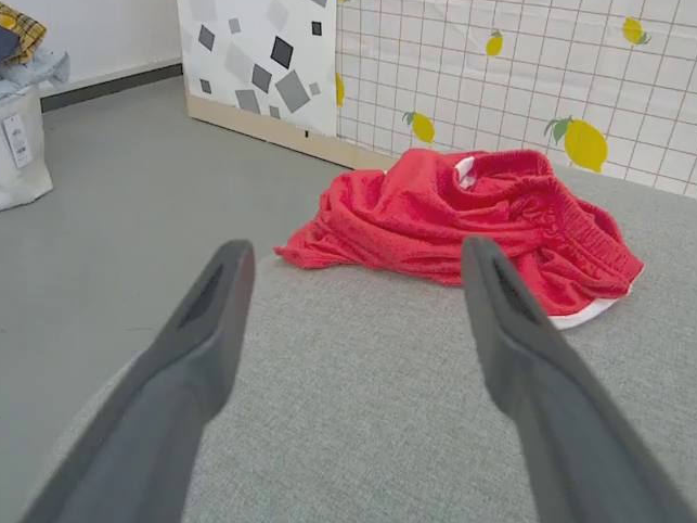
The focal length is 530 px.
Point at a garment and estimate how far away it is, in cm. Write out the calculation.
Pixel: (395, 222)
Edges: (328, 188), (638, 259)
Size in pixels = √((638 - 328)² + (259 - 188)²) = 318 px
Real size ≈ 20.7 cm
Distance = focal length · real size / size in pixels = 530 · 20.7 / 318 = 34.5 cm
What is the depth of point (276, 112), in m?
1.42
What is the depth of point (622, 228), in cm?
41.6
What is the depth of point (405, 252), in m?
0.35
